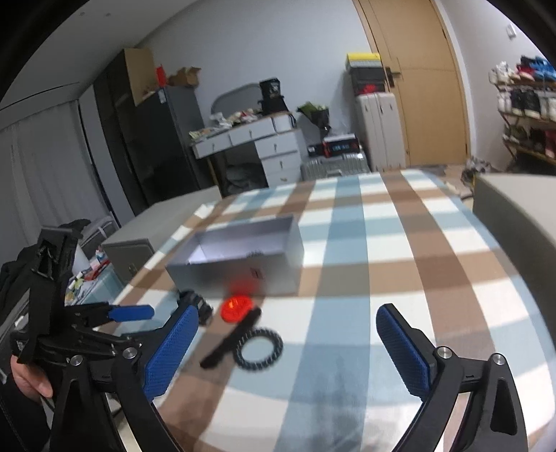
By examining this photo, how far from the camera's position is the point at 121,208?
2560 millimetres

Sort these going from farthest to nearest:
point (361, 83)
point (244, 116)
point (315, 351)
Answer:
1. point (244, 116)
2. point (361, 83)
3. point (315, 351)

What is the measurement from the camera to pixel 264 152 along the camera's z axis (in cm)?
176.6

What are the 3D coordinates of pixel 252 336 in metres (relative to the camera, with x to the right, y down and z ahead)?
(-0.028, 0.116, 0.213)

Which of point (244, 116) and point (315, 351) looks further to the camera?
point (244, 116)

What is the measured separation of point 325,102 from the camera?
6.025 feet

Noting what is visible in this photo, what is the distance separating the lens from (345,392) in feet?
0.443

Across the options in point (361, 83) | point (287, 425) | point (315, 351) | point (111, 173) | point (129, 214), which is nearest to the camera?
point (287, 425)

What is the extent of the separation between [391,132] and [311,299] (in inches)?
62.54

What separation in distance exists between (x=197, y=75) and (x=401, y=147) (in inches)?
86.39

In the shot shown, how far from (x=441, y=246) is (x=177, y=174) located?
2.245 m

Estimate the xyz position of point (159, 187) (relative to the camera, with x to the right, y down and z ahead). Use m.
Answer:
(-1.331, -0.446, 2.211)

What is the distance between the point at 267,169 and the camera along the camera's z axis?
1.843 meters

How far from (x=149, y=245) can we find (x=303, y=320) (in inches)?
18.47

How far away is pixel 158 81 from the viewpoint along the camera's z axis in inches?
72.51

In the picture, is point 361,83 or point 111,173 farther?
point 111,173

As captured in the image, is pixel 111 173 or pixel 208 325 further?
pixel 111 173

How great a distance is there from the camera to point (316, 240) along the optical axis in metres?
0.358

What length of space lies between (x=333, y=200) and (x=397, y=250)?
0.235 metres

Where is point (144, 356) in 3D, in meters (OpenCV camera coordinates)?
(-0.050, 0.047, 0.061)

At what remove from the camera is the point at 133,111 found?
1.837m

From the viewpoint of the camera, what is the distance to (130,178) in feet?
7.537

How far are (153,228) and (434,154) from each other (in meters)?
2.379
